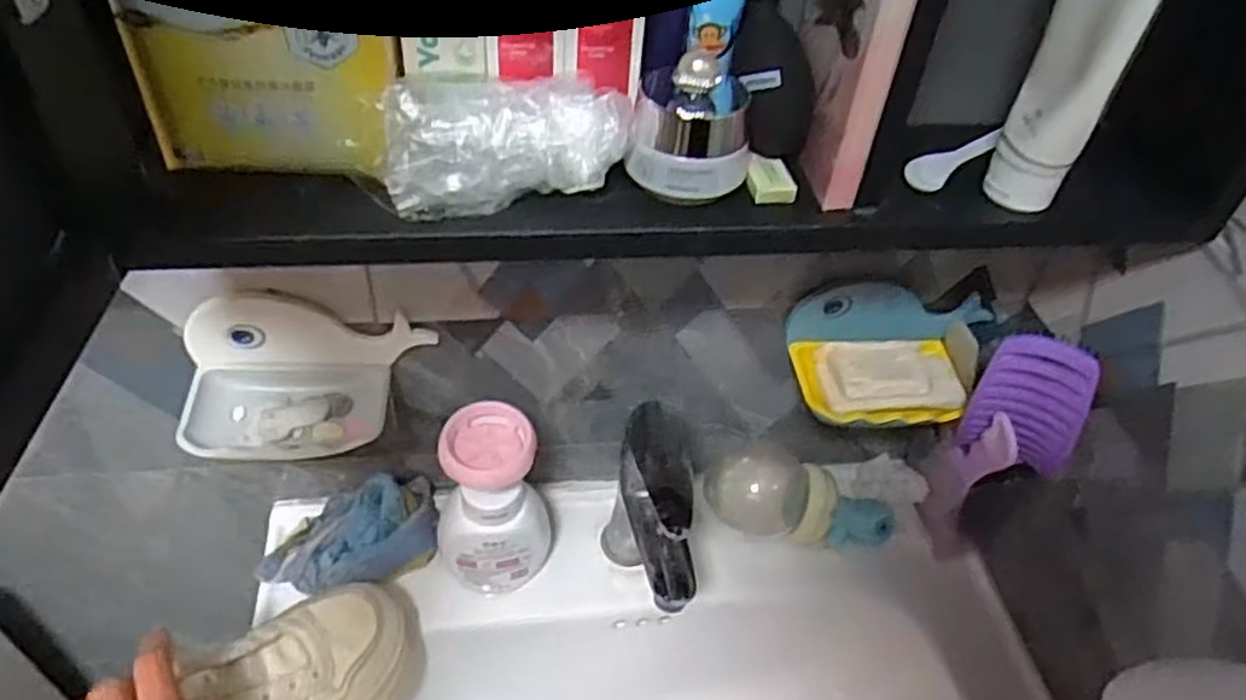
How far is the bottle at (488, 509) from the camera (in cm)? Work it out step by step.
Endpoints: (495, 400), (495, 594)
Physical span ~ 14.4 cm
Span in the image = 594 - 400 = 194 px
Focal length ~ 820 px
Depth = focal length * physical span / span in the image = 820 * 14.4 / 194 = 60.9 cm
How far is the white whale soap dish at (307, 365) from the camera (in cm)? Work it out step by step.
Endpoints: (183, 326), (438, 342)
Physical span ~ 17.0 cm
Span in the image = sqrt((438 - 183)**2 + (342 - 326)**2) = 256 px
Depth = focal length * physical span / span in the image = 820 * 17.0 / 256 = 54.5 cm
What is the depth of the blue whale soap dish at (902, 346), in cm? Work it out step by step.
Endpoints: (786, 320), (994, 320)
Physical span ~ 15.6 cm
Span in the image = 994 - 786 = 208 px
Depth = focal length * physical span / span in the image = 820 * 15.6 / 208 = 61.5 cm
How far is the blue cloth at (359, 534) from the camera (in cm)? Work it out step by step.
Endpoints: (260, 581), (435, 502)
Physical span ~ 15.0 cm
Span in the image = sqrt((435 - 260)**2 + (581 - 502)**2) = 192 px
Depth = focal length * physical span / span in the image = 820 * 15.0 / 192 = 64.1 cm
